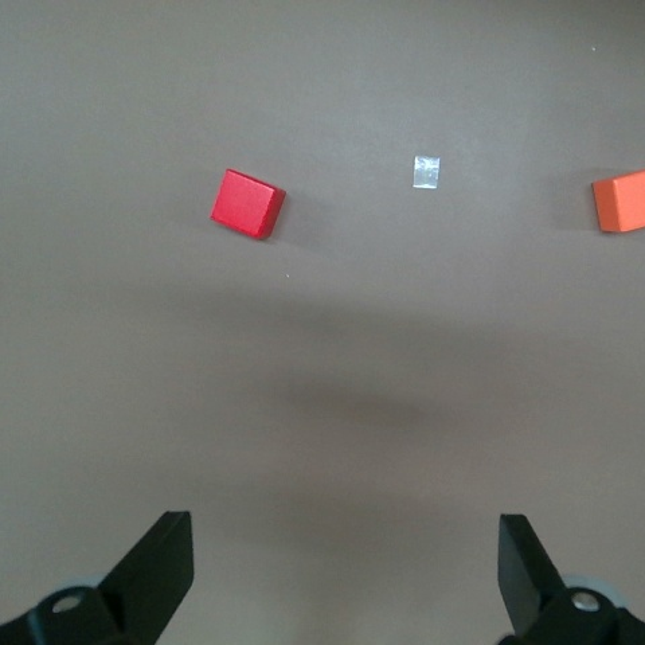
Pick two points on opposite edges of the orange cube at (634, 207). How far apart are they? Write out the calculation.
Physical size ~ 5.1 cm
Edge pixels: (627, 174), (639, 229)
Size in the image = sqrt((639 - 627)**2 + (229 - 174)**2) = 56 px
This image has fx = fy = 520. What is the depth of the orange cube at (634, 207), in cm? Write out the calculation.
Depth = focal length * physical size / size in the image = 520 * 5.1 / 56 = 47.4 cm
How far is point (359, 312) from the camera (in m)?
0.54
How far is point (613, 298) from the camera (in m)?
0.54
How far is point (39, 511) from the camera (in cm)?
59.0
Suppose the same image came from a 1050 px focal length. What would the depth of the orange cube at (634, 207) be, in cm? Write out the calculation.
Depth = focal length * physical size / size in the image = 1050 * 5.1 / 56 = 95.6 cm
